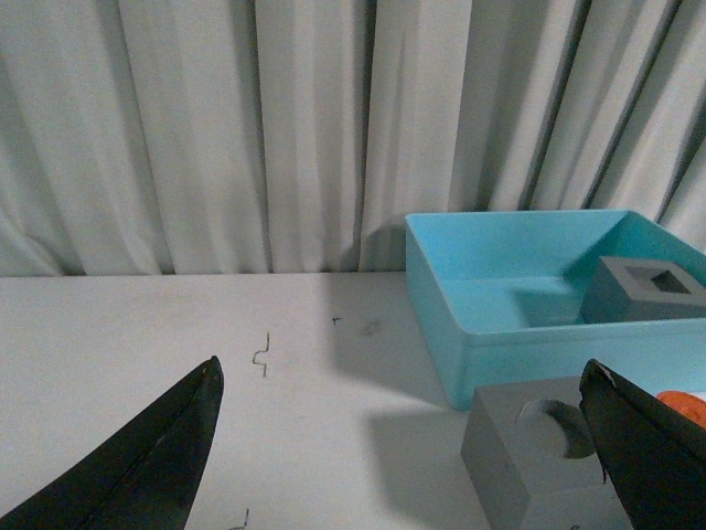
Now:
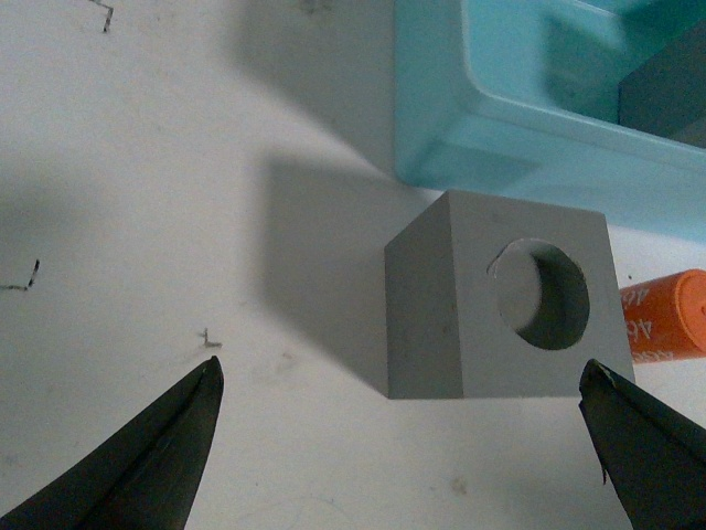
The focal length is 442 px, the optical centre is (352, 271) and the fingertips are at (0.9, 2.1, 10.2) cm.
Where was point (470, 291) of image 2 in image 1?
[510, 435]
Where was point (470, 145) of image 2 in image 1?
[481, 365]
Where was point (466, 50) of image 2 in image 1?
[454, 318]
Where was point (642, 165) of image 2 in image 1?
[608, 342]
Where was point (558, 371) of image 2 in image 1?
[589, 468]
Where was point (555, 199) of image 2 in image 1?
[547, 377]
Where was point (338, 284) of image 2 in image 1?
[437, 484]
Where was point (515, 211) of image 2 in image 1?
[520, 387]
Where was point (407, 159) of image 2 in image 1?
[452, 391]
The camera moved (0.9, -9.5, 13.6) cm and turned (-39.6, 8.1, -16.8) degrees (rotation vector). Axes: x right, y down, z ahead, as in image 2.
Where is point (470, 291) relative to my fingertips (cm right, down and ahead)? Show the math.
Same point in image 1: (510, 435)
Lens distortion: small
Without the rotation = (510, 435) rotated by (39.6, -8.1, 16.8) degrees = (432, 149)
Parallax in y = 149 - 291 = -142 px
Pixels from centre = 149 - 271 = -122 px
Depth = (focal length * move down - pixels from centre * move ahead) / parallax = (442 * (-9.5) - (-122) * 13.6) / (-142) = (-4199 - (-1659.2)) / (-142) = -2539.8 / (-142) = 17.9 cm
Right of the camera = (x - centre x) * depth / focal length = (470 - 352) * 17.9 / 442 = 4.8 cm
Down from the camera = (y - centre y) * depth / focal length = (291 - 271) * 17.9 / 442 = 0.8 cm
From the fingertips = (right, down, depth) - fingertips = (4.8, 0.8, 17.9) - (0.9, 2.1, 10.2) = (3.9, -1.3, 7.7) cm
Would the fingertips close on that exact spot? no
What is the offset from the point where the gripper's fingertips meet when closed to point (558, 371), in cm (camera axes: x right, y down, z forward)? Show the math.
Same point in image 1: (589, 468)
Lens distortion: small
Without the rotation = (589, 468) rotated by (39.6, -8.1, 16.8) degrees = (482, 194)
Parallax in y = 194 - 371 = -177 px
Pixels from centre = 194 - 271 = -77 px
Depth = (focal length * move down - pixels from centre * move ahead) / parallax = (442 * (-9.5) - (-77) * 13.6) / (-177) = (-4199 - (-1047.2)) / (-177) = -3151.8 / (-177) = 17.8 cm
Right of the camera = (x - centre x) * depth / focal length = (558 - 352) * 17.8 / 442 = 8.3 cm
Down from the camera = (y - centre y) * depth / focal length = (371 - 271) * 17.8 / 442 = 4.0 cm
From the fingertips = (right, down, depth) - fingertips = (8.3, 4.0, 17.8) - (0.9, 2.1, 10.2) = (7.4, 1.9, 7.6) cm
Would the fingertips close on that exact spot? no
